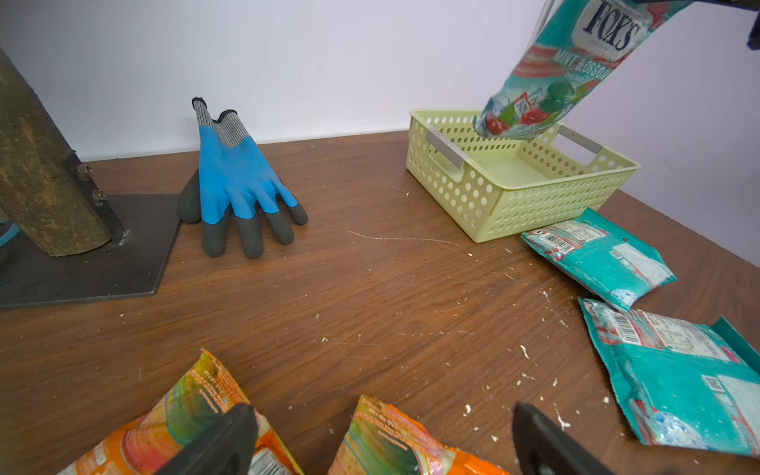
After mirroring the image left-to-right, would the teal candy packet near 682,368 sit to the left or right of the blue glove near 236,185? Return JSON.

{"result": "left"}

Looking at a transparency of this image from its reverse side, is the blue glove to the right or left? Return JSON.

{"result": "right"}

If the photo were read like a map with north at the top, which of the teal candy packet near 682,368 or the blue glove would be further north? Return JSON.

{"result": "the blue glove"}

